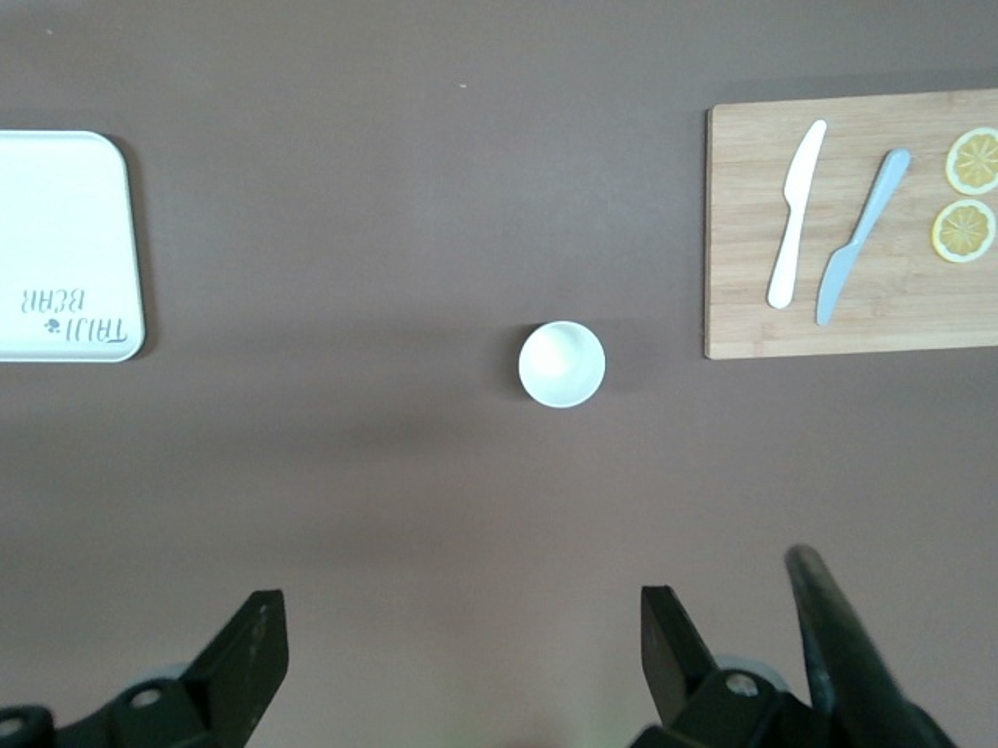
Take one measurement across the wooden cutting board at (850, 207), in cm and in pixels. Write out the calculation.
Actual size ≈ 23.8 cm
Edges: (845, 99), (857, 351)
Size in the image = sqrt((857 - 845)^2 + (351 - 99)^2) = 252 px
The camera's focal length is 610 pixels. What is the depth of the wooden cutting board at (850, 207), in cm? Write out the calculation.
Distance = focal length * actual size / size in the image = 610 * 23.8 / 252 = 57.6 cm
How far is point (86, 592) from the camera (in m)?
0.667
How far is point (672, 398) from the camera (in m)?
0.619
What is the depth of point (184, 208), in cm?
58.3
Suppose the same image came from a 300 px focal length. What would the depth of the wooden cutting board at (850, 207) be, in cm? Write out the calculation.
Distance = focal length * actual size / size in the image = 300 * 23.8 / 252 = 28.3 cm
